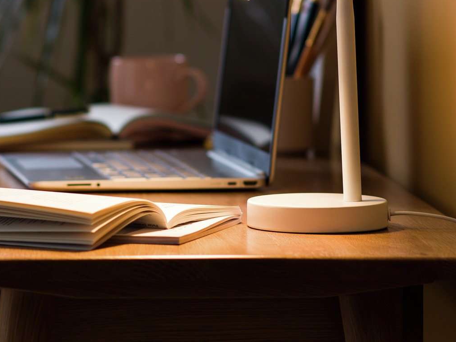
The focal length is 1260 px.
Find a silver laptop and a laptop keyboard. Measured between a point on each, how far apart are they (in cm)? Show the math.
Silver laptop: at (230, 117), depth ≈ 149.3 cm
Laptop keyboard: at (139, 165), depth ≈ 140.9 cm
Offset in the image plane ≈ 11.5 cm
Depth offset = 149.3 - 140.9 = 8.4 cm
Total distance = √(offset in the image plane² + depth offset²) = √(11.5² + 8.4²) = 14.2 cm
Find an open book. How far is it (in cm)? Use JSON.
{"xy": [52, 217], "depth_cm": 102.9}
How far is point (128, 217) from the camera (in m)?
1.062
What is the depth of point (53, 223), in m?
1.046
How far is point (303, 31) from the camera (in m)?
1.542
